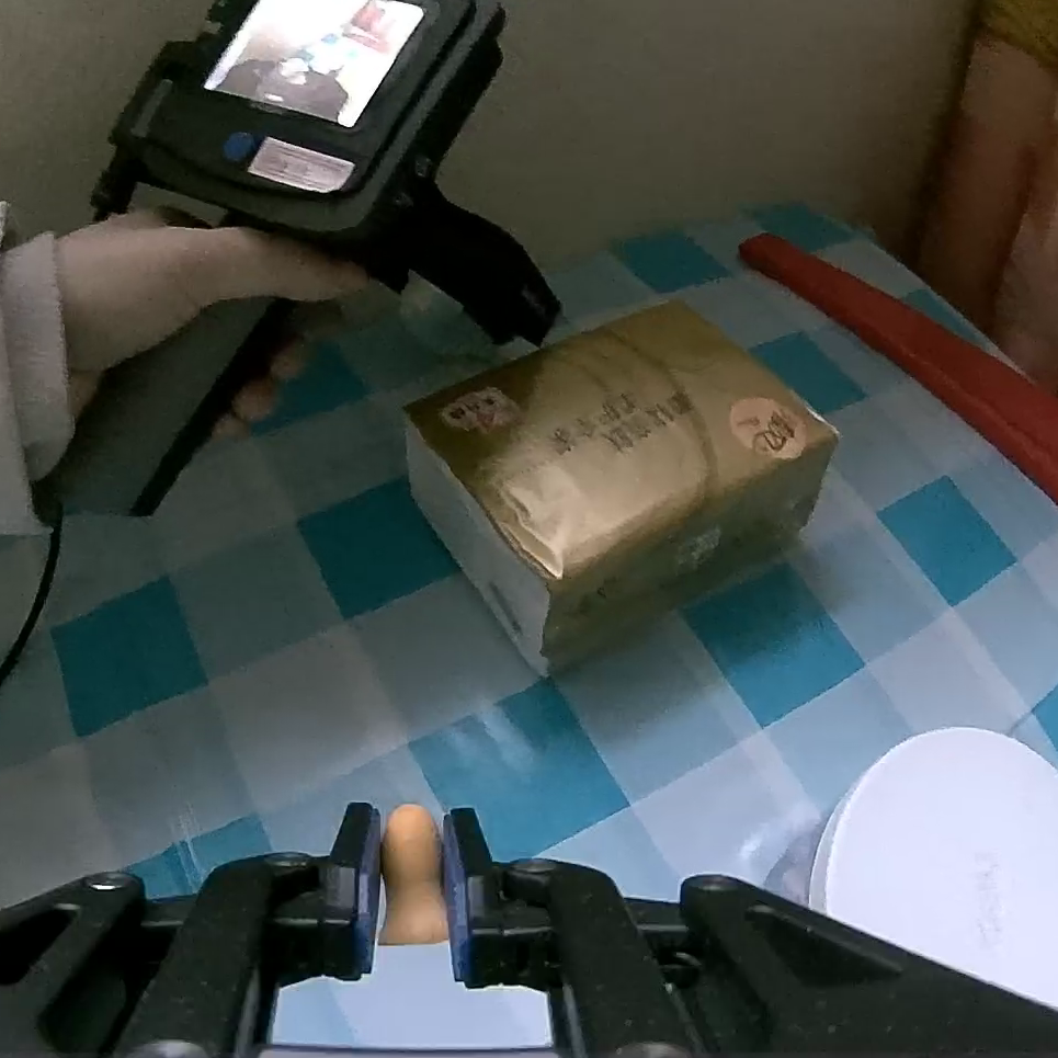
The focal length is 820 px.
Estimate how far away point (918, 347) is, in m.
0.347
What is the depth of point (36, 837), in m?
0.266
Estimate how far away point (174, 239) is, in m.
0.188
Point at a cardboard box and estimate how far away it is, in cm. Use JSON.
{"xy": [613, 471], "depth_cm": 25.3}
